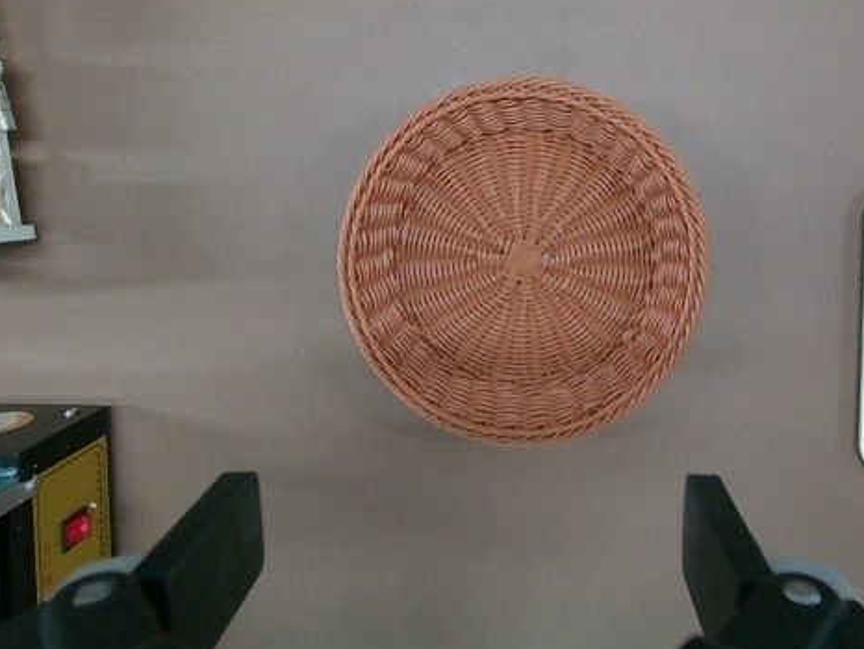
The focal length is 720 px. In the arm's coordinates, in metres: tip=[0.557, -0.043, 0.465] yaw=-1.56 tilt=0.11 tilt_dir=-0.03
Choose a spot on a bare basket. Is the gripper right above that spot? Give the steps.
Bare basket: pixel (523, 258)
Where the gripper would land: (512, 283)
Error right in the picture: about 0.009 m
Error up in the picture: about 0.022 m
Picture right, in the arm's axes = (cos(yaw), sin(yaw)) = (cos(-1.56), sin(-1.56)) = (0.011, -1.000)
Picture up, in the arm's axes = (-sin(yaw), cos(yaw)) = (1.000, 0.011)
Move = error right * picture right + error up * picture up = 0.009 * (0.011, -1.000) + 0.022 * (1.000, 0.011) = (0.022, -0.009) m
Target = tip + move = (0.557, -0.043) + (0.022, -0.009) = (0.579, -0.052) m
Distance to move = sqrt(0.022^2 + (-0.009)^2) = 0.024 m
Lined up (within 0.02 m)? 0.024 >= 0.02, so no
